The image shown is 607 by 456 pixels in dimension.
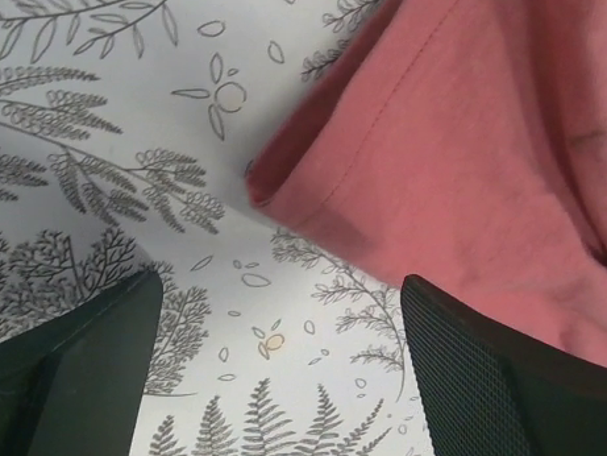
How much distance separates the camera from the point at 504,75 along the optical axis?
0.512 ft

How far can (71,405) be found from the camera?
3.53 inches

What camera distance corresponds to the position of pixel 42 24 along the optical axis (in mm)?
104

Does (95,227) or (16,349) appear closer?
(16,349)

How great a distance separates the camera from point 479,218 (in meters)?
0.19

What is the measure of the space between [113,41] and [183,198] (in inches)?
1.76

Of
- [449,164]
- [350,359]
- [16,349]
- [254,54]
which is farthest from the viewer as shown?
[350,359]

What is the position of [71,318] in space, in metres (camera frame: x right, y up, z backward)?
(-0.048, -0.019, -0.104)

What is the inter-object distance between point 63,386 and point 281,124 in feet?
0.28

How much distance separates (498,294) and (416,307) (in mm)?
97

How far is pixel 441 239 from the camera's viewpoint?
184 millimetres

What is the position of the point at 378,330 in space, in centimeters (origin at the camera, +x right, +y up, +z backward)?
(3.0, -4.1, -21.2)

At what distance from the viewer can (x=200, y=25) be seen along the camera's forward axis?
11.8 cm

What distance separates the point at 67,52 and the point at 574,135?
14.7 centimetres

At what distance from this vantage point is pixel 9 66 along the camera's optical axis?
0.10 m

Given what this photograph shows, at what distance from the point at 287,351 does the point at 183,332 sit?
4.5cm

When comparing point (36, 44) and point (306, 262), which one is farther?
point (306, 262)

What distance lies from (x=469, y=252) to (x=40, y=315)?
0.476 ft

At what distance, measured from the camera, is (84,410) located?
9.5cm

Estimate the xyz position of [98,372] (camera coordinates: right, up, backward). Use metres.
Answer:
(-0.041, -0.029, -0.102)

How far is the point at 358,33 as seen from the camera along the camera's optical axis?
0.447 feet

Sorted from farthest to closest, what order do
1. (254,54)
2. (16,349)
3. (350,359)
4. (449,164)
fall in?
(350,359), (449,164), (254,54), (16,349)

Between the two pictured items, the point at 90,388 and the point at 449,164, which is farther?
the point at 449,164
